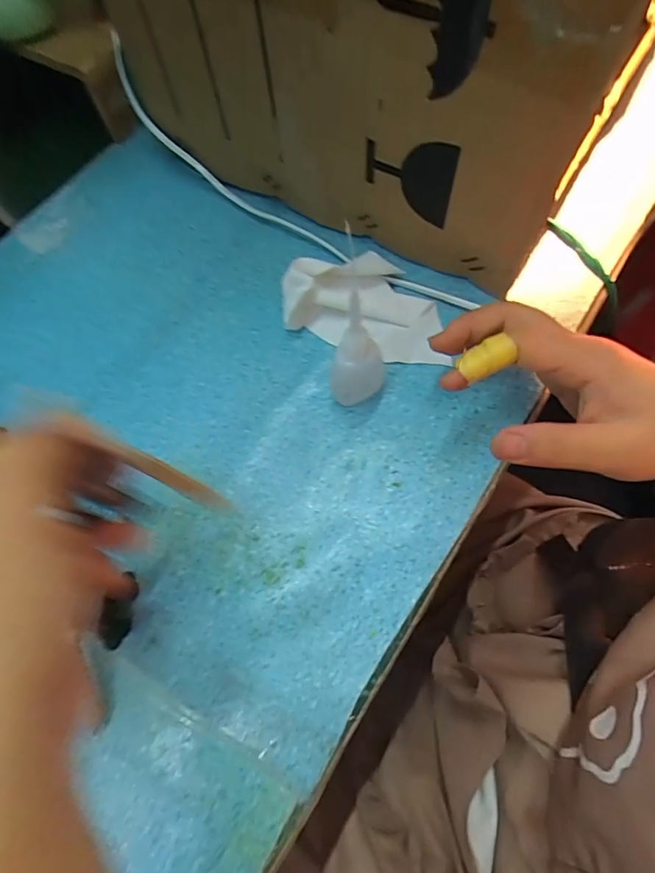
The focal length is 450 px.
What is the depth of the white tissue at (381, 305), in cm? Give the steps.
Edges: (283, 277), (441, 329)
True size ≈ 11.4 cm
Size in the image = sqrt((441 - 283)^2 + (329 - 277)^2) = 166 px
Distance from the camera = focal length * true size / size in the image = 450 * 11.4 / 166 = 30.9 cm
